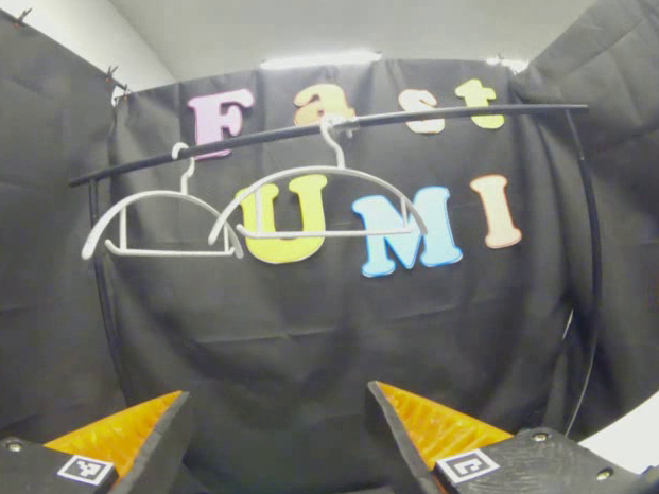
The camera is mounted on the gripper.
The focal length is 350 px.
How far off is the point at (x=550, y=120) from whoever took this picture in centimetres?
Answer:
roughly 110.1 centimetres
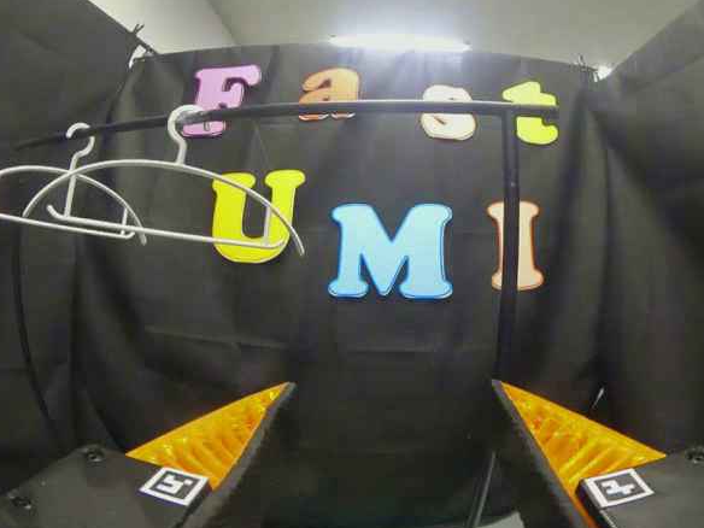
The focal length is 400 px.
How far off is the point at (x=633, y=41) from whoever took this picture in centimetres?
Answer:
roughly 192.8 centimetres
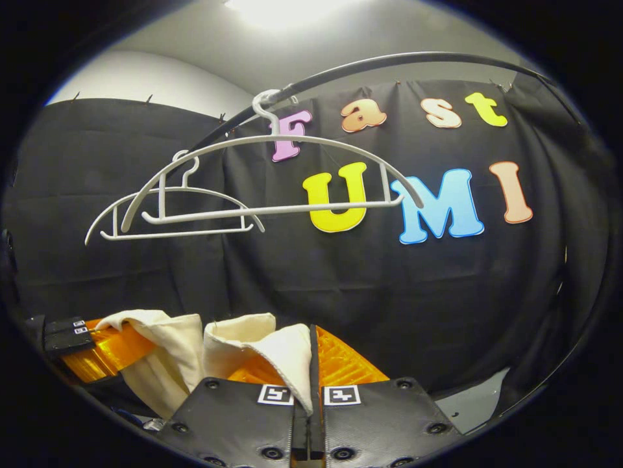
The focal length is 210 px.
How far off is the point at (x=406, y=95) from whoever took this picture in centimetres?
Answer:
roughly 76.4 centimetres
